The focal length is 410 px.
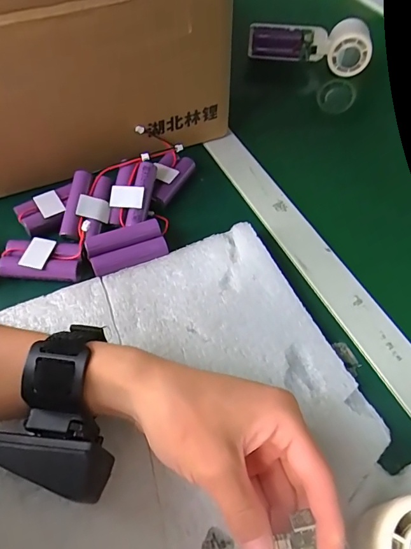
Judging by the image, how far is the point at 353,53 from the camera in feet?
1.809

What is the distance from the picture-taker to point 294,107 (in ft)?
2.092

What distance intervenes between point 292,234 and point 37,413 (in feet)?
0.874

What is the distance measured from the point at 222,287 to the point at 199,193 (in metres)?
0.132

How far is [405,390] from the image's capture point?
1.009 ft

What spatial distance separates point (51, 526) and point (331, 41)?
620 mm

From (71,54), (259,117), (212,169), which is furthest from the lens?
(259,117)

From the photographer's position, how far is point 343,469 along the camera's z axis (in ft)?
0.858

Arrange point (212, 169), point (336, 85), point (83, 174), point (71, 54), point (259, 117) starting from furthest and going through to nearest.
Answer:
point (259, 117) > point (336, 85) > point (212, 169) > point (83, 174) > point (71, 54)

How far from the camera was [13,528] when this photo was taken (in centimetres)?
23.8

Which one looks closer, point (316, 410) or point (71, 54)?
point (316, 410)

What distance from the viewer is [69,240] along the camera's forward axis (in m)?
0.360

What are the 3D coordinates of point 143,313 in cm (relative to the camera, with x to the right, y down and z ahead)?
(-4.9, 3.0, 32.4)

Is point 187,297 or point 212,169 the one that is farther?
point 212,169

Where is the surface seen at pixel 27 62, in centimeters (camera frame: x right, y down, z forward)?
(-13.9, -16.5, 31.8)

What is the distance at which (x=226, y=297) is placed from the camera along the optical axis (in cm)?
33.4

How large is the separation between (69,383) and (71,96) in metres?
0.262

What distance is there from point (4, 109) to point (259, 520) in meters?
0.354

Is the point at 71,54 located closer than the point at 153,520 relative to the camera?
No

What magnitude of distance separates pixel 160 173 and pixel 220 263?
0.388ft

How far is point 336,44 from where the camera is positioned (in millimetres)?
551

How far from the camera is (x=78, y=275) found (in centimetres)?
34.4

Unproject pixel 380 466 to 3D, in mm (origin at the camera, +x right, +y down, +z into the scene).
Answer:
(113, 124, 264)
